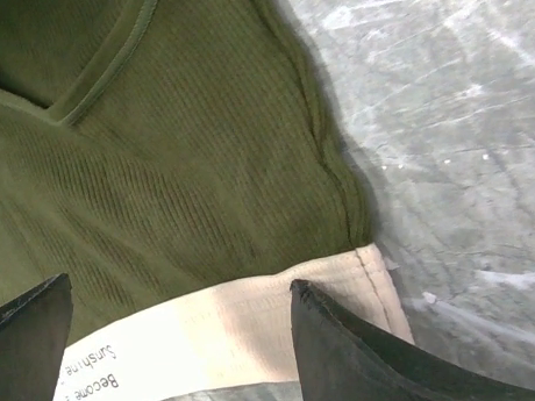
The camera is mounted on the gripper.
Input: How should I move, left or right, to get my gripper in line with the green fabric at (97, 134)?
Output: Left
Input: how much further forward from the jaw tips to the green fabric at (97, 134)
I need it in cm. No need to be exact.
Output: 6 centimeters
